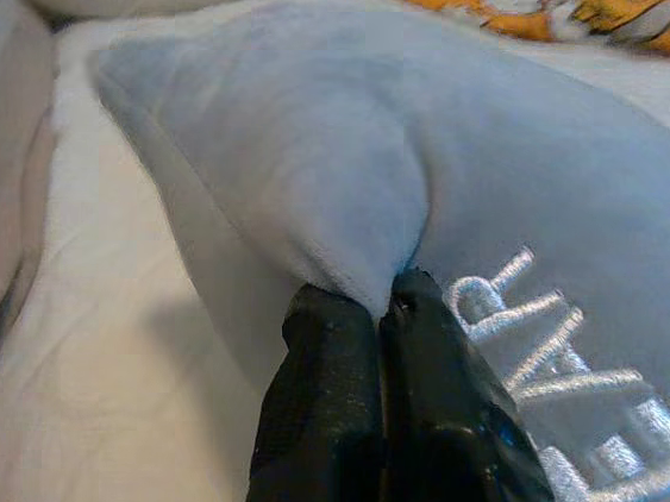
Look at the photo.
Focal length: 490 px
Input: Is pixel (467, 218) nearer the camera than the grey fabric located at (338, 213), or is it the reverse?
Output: the grey fabric located at (338, 213)
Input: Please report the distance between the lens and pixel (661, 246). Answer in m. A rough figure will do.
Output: 0.11 m
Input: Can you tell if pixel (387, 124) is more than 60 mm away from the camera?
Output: yes
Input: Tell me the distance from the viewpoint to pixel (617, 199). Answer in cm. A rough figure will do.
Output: 12 cm
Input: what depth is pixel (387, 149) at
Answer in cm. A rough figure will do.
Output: 11 cm
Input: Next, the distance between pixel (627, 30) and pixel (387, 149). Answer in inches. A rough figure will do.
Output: 34 in
